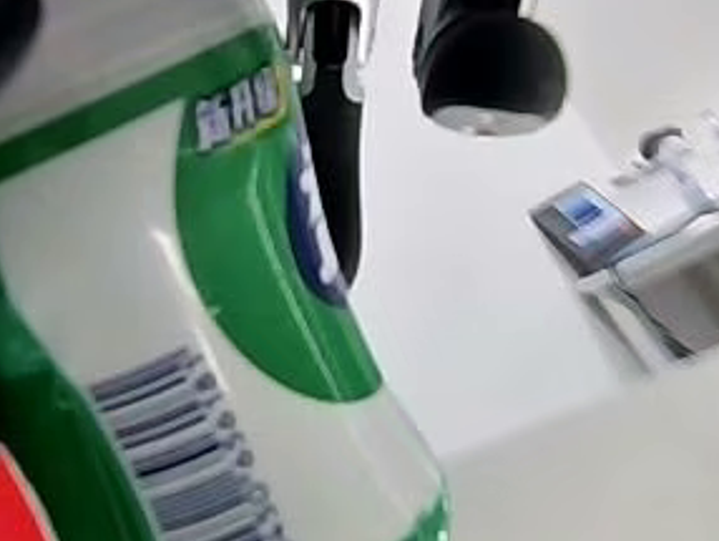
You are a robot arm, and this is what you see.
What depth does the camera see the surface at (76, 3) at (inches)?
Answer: Around 3.1 in
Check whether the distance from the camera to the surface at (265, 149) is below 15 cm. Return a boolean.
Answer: True
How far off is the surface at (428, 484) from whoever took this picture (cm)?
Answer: Around 10.0 cm
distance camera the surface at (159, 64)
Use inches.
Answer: Around 3.2 in
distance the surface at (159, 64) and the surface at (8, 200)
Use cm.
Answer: Around 2.2 cm
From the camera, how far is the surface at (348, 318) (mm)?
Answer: Around 97 mm
